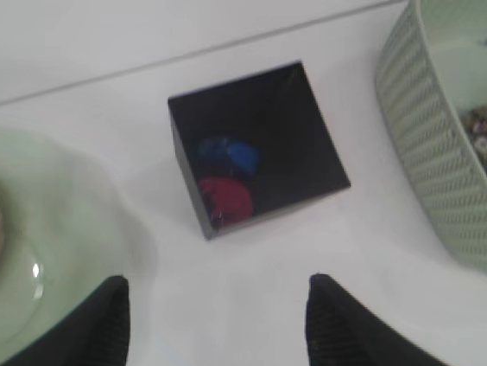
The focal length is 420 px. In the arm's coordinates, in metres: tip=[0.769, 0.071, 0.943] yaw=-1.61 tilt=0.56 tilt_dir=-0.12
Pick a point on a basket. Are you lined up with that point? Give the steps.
Basket: at (432, 69)
Where the gripper would land: (201, 287)
Offset right in the picture ≈ 0.122 m
Offset up in the picture ≈ 0.121 m
Picture right, in the arm's axes = (cos(yaw), sin(yaw)) = (cos(-1.61), sin(-1.61)) = (-0.039, -0.999)
Picture up, in the arm's axes = (-sin(yaw), cos(yaw)) = (0.999, -0.039)
Move = offset right × picture right + offset up × picture up = 0.122 × (-0.039, -0.999) + 0.121 × (0.999, -0.039) = (0.116, -0.127) m
Goal = tip + move = (0.769, 0.071) + (0.116, -0.127) = (0.885, -0.056) m
Distance to move = √(0.116² + (-0.127)²) = 0.172 m
Lined up (within 0.02 m)? 0.172 ≥ 0.02, so no
